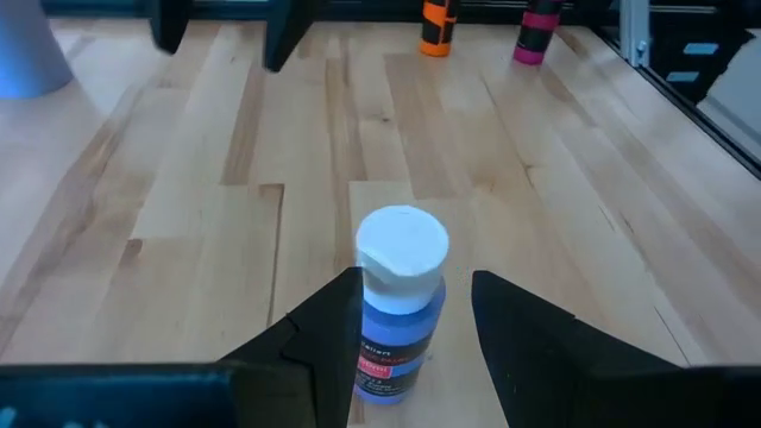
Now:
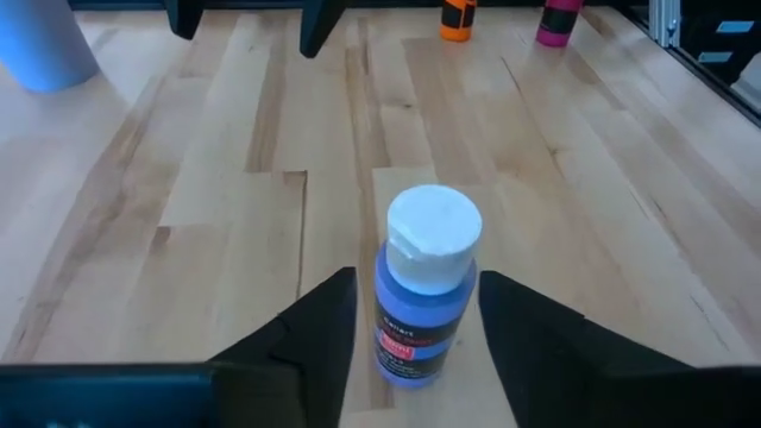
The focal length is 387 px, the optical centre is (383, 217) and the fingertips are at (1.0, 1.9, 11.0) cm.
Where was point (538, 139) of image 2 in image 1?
[512, 155]
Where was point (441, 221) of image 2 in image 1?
[410, 242]
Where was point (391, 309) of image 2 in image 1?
[364, 329]
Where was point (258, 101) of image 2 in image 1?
[237, 113]
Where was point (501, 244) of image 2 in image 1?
[474, 257]
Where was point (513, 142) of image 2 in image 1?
[488, 158]
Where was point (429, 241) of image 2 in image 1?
[399, 263]
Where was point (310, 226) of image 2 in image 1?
[285, 240]
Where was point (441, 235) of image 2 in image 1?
[410, 256]
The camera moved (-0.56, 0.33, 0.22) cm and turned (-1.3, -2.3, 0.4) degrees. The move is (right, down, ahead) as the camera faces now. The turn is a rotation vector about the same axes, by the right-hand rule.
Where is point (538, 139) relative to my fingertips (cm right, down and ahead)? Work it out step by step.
Same point in image 1: (512, 155)
Lens distortion: small
Corrected for the turn = (512, 155) rotated by (1.3, 2.3, -0.4) degrees = (530, 144)
Shift in x = 530 - 538 = -8 px, too small to triangulate
Estimated depth ≈ 29.5 cm
Right of the camera = (x - centre x) * depth / focal length = (538 - 383) * 29.5 / 387 = 11.8 cm
Down from the camera = (y - centre y) * depth / focal length = (139 - 217) * 29.5 / 387 = -5.9 cm
From the fingertips = (right, down, depth) - fingertips = (11.8, -5.9, 29.5) - (1.0, 1.9, 11.0) = (10.8, -7.8, 18.5) cm
Between the fingers? no
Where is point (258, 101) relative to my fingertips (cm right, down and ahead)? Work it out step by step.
Same point in image 1: (237, 113)
Lens distortion: small
Corrected for the turn = (237, 113) rotated by (1.3, 2.3, -0.4) degrees = (253, 106)
Shift in x = 253 - 258 = -5 px, too small to triangulate
Estimated depth ≈ 31.8 cm
Right of the camera = (x - centre x) * depth / focal length = (258 - 383) * 31.8 / 387 = -10.3 cm
Down from the camera = (y - centre y) * depth / focal length = (101 - 217) * 31.8 / 387 = -9.5 cm
From the fingertips = (right, down, depth) - fingertips = (-10.3, -9.5, 31.8) - (1.0, 1.9, 11.0) = (-11.3, -11.4, 20.8) cm
Between the fingers? no
